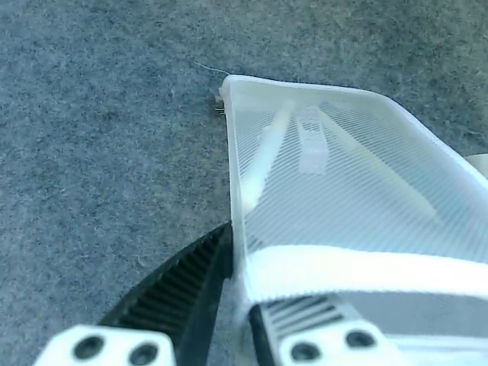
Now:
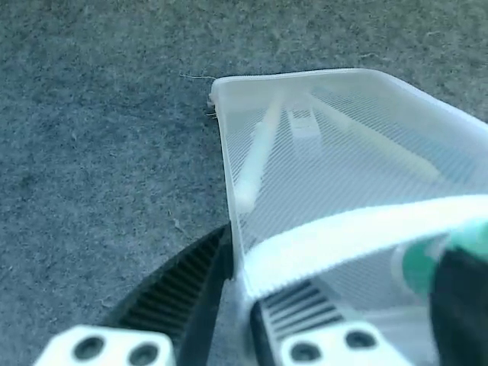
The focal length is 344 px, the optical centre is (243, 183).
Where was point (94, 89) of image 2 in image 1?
[208, 57]
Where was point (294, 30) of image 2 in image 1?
[416, 81]
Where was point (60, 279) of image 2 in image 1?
[106, 220]
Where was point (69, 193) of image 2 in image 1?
[146, 143]
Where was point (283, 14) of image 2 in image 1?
[411, 61]
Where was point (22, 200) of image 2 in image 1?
[99, 131]
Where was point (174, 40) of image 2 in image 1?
[300, 43]
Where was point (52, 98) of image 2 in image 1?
[165, 48]
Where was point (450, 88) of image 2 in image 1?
out of view
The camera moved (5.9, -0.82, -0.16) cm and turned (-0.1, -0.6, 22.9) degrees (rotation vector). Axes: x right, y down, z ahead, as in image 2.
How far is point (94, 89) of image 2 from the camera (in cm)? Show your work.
Match in image 1: (208, 57)
Lens distortion: small
Corrected for the turn = (208, 57) rotated by (0.1, 0.6, -22.9) degrees = (165, 79)
Shift in x = 165 - 94 = 71 px
Pixels from centre = 165 - 243 = -78 px
Depth = (focal length * move right - pixels from centre * move ahead) / shift = (344 * 5.9 - (-78) * (-0.16)) / 71 = (2029.6 - 12.48) / 71 = 2017.12 / 71 = 28.4 cm
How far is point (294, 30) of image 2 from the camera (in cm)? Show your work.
Match in image 1: (416, 81)
Lens distortion: small
Corrected for the turn = (416, 81) rotated by (0.1, 0.6, -22.9) degrees = (367, 20)
Shift in x = 367 - 294 = 73 px
Pixels from centre = 367 - 243 = 124 px
Depth = (focal length * move right - pixels from centre * move ahead) / shift = (344 * 5.9 - 124 * (-0.16)) / 73 = (2029.6 - (-19.84)) / 73 = 2049.44 / 73 = 28.1 cm
